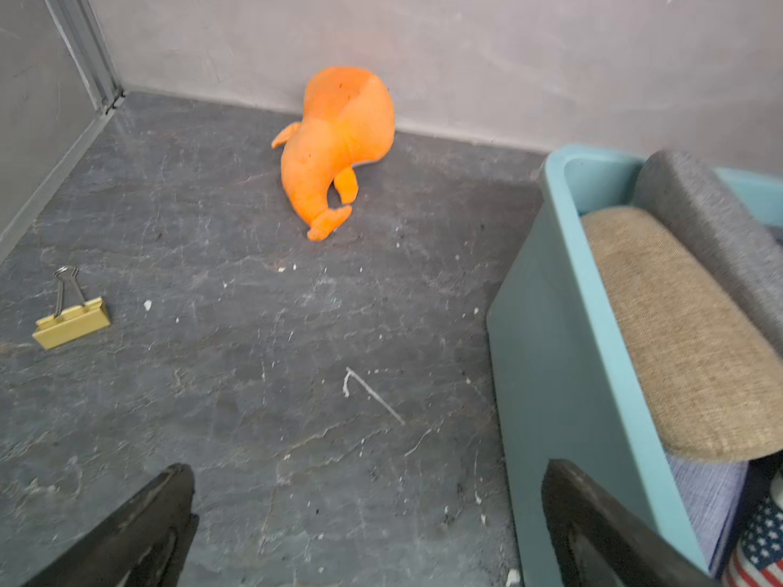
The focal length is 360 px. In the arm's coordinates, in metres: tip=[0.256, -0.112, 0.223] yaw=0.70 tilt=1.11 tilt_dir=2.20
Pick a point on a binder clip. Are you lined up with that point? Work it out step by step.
Binder clip: pixel (71, 325)
Going straight down, the gripper lands at: (332, 542)
Error right in the picture ≈ -0.240 m
Error up in the picture ≈ 0.148 m
Picture right, in the arm's axes = (cos(yaw), sin(yaw)) = (cos(0.70), sin(0.70)) = (0.765, 0.644)
Picture up, in the arm's axes = (-sin(yaw), cos(yaw)) = (-0.644, 0.765)
Move = error right · picture right + error up · picture up = -0.240 · (0.765, 0.644) + 0.148 · (-0.644, 0.765) = (-0.279, -0.041) m
Goal = tip + move = (0.256, -0.112) + (-0.279, -0.041) = (-0.023, -0.153) m
Length of the move = √((-0.279)² + (-0.041)²) = 0.282 m
Lined up (within 0.02 m)? 0.282 ≥ 0.02, so no
